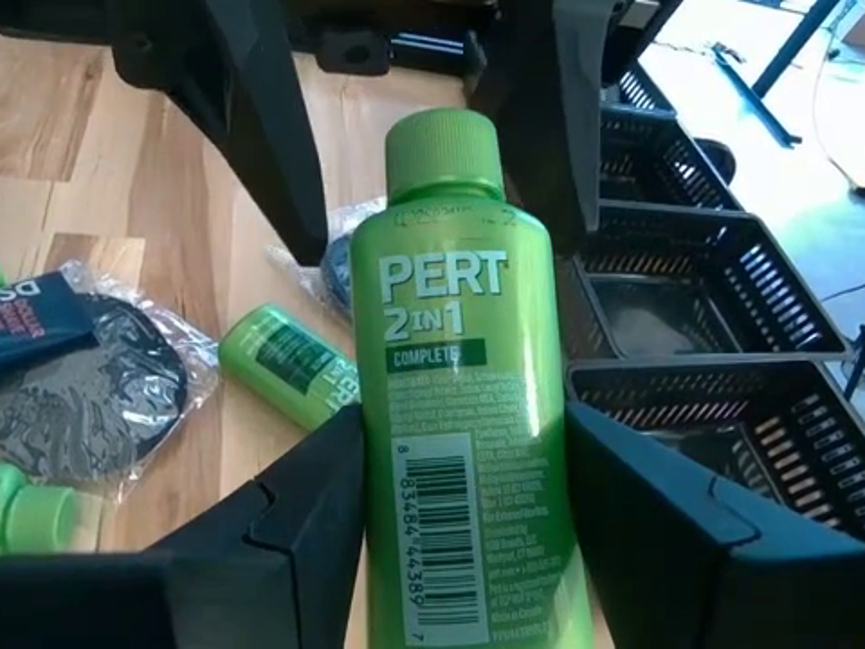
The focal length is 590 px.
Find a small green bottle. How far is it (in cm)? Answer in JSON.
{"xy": [274, 357], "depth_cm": 26.0}
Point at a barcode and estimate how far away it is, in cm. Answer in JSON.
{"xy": [444, 594], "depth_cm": 8.9}
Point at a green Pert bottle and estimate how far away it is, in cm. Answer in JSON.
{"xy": [474, 557], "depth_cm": 8.9}
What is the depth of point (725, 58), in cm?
302.4
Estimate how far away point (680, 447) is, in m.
0.315
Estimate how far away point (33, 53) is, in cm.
38.1
